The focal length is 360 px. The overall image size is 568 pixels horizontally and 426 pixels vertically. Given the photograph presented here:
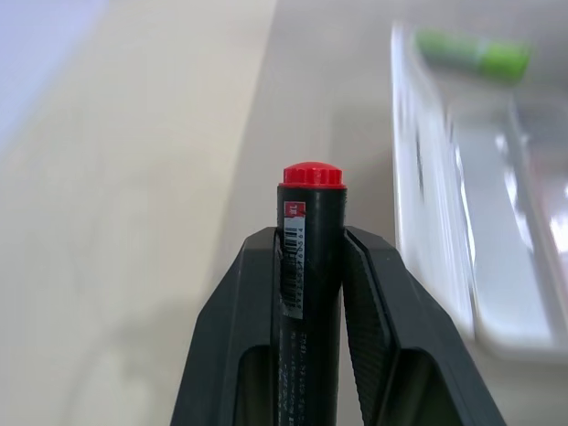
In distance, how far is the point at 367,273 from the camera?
0.241 ft

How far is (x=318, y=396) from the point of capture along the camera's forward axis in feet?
0.311

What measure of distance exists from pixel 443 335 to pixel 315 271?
0.116 ft

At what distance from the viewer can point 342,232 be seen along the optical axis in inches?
3.66

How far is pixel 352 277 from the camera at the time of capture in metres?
0.084

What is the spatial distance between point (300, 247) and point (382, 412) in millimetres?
40

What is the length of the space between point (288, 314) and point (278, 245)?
0.018 metres

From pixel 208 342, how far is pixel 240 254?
23mm

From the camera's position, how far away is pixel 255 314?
63 mm

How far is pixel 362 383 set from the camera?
0.240 ft

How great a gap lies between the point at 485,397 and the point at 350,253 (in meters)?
0.040

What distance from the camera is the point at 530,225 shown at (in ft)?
0.808

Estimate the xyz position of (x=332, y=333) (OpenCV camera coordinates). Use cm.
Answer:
(1.3, 3.1, 9.3)

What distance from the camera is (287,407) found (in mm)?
95

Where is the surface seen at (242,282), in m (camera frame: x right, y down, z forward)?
(-0.008, 0.014, 0.070)

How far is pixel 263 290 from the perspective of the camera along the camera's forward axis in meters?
0.067

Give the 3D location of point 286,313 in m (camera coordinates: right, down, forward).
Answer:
(0.001, 0.026, 0.093)
